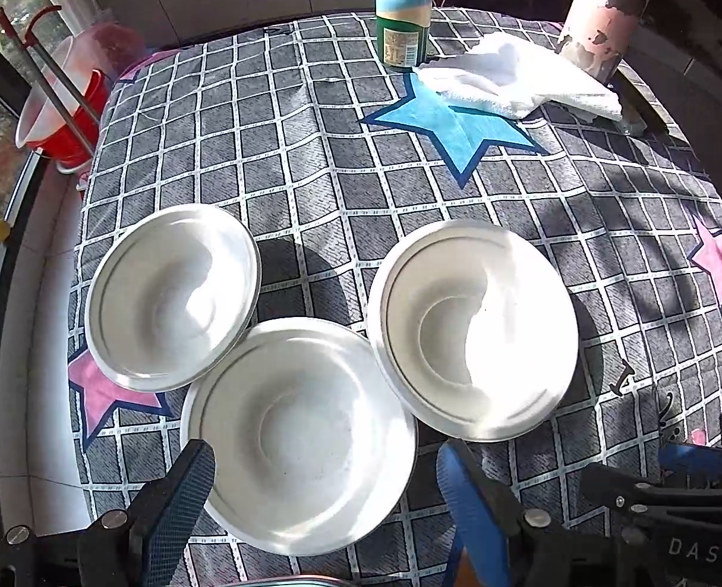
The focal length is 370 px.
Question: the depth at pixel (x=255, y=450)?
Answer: I'd say 21.4 centimetres.

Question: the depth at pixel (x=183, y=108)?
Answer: I'd say 36.5 centimetres.

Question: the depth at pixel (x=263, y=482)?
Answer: I'd say 20.4 centimetres.

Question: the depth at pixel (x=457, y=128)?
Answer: I'd say 33.5 centimetres.

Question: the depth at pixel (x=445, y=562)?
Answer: I'd say 19.2 centimetres.

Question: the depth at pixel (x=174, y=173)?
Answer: I'd say 32.2 centimetres.

